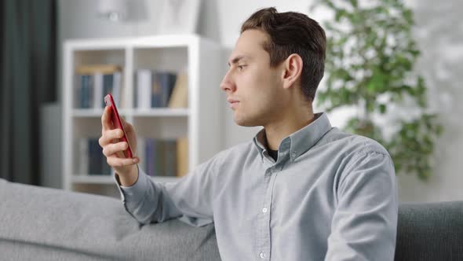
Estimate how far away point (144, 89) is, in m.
3.752
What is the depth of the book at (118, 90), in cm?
380.1
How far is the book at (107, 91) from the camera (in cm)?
381.6
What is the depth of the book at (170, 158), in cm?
374.4
